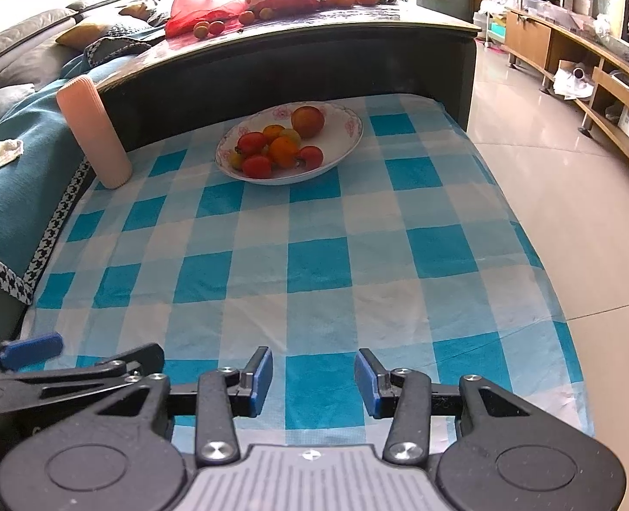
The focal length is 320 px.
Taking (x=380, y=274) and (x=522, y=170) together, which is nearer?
(x=380, y=274)

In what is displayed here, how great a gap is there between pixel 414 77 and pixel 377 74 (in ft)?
0.20

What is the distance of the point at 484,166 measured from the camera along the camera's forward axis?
0.35 meters

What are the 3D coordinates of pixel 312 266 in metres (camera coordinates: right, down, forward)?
(-0.002, 0.010, 0.287)

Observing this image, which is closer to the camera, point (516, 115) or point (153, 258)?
point (153, 258)

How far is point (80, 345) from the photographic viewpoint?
0.861 feet

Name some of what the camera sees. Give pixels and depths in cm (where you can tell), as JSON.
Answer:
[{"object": "blue-and-white checked tablecloth", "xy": [318, 265], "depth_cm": 28.7}, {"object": "teal blanket-draped sofa", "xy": [20, 162]}]

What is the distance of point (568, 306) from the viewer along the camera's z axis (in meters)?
0.49

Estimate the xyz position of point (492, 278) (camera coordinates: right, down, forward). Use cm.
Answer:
(15.5, 1.7, 24.8)

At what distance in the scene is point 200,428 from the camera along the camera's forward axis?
6.2 centimetres

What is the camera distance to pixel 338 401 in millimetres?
209

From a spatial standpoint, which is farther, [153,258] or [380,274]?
[153,258]

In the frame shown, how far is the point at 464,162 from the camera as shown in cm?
34.6

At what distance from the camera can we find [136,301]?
0.954ft

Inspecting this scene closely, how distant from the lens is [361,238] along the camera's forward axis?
29.9 centimetres

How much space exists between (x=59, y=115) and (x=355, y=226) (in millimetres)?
529

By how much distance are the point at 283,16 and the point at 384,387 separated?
2.167 ft

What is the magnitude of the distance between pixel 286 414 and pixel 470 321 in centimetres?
15.8
